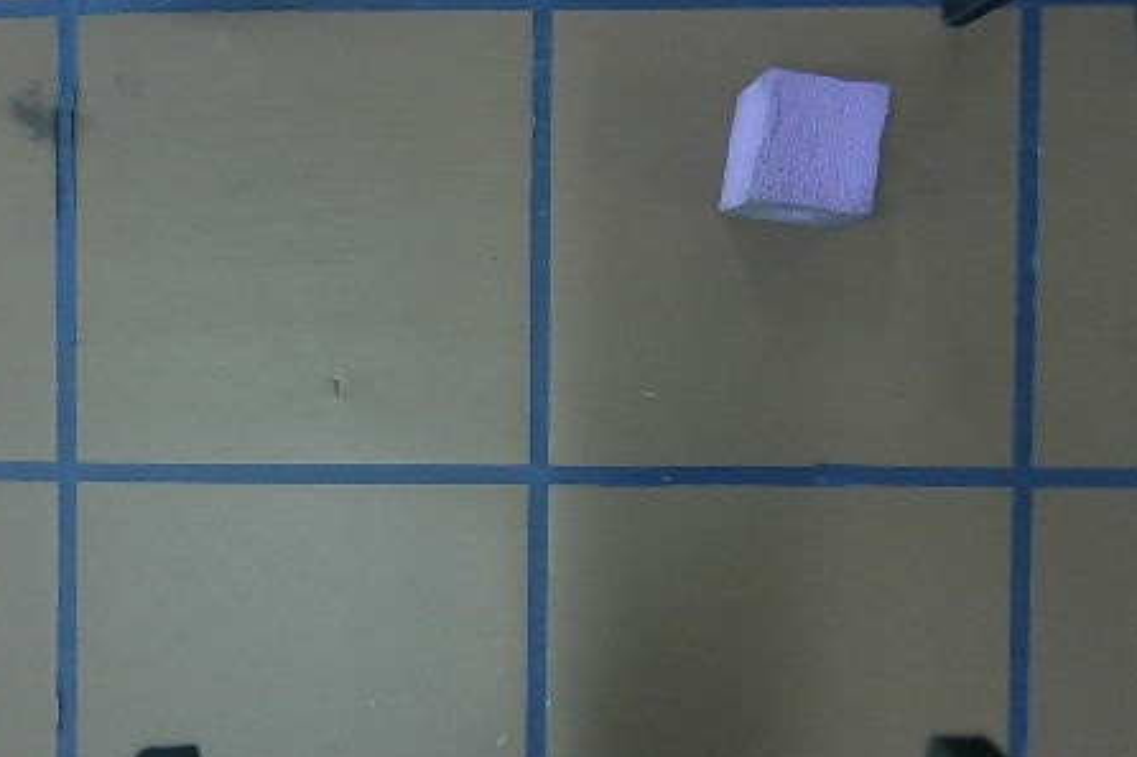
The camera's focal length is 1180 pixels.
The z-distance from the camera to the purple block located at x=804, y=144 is 52cm.
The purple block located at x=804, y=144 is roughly 7cm across.
